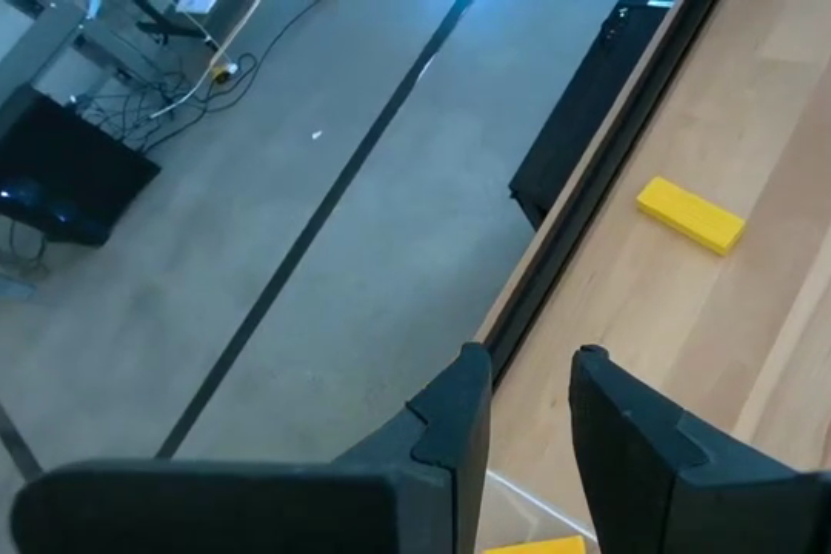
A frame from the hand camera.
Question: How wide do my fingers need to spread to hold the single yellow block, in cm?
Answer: ~3.0 cm

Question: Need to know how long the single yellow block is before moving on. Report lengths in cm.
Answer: ~7.5 cm

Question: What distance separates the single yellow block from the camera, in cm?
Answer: ~34.7 cm

